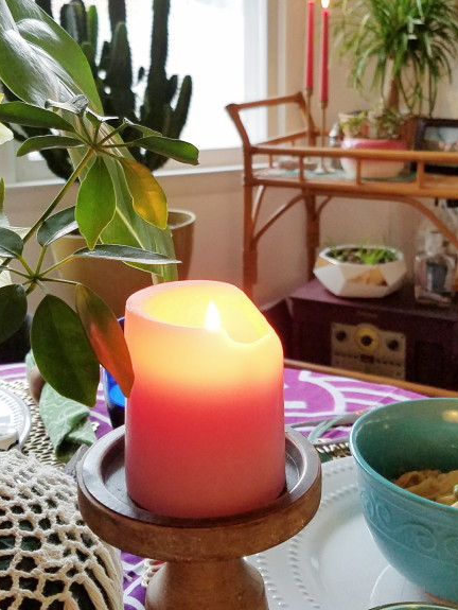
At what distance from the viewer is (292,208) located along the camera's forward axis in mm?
2419

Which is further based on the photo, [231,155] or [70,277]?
[231,155]

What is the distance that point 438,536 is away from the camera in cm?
51

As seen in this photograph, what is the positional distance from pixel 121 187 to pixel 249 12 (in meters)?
2.11

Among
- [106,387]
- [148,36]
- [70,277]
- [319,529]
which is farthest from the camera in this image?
[148,36]

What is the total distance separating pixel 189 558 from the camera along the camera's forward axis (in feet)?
1.12

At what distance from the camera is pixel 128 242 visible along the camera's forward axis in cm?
42

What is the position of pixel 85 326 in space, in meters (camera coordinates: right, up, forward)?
(-0.06, -0.01, 0.35)

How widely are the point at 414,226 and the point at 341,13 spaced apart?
0.69 meters

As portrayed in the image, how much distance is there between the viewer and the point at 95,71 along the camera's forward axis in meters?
1.78

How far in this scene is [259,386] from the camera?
0.35 m

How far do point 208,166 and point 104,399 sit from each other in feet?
4.78

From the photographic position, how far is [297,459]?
403mm

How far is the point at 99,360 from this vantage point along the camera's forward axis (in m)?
0.36

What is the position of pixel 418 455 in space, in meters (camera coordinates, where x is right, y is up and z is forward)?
(0.15, -0.12, 0.67)

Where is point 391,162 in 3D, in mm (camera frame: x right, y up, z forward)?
(371, 324, 1829)

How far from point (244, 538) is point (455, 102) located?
1.77 m

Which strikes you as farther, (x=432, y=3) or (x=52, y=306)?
(x=432, y=3)

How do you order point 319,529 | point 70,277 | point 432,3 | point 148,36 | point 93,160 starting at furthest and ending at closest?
point 148,36 > point 432,3 > point 70,277 > point 319,529 > point 93,160

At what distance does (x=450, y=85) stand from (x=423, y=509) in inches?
83.8

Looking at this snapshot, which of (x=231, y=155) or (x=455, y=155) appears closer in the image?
(x=455, y=155)

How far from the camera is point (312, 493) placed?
1.21 ft

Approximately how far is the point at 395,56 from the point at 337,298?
0.61m
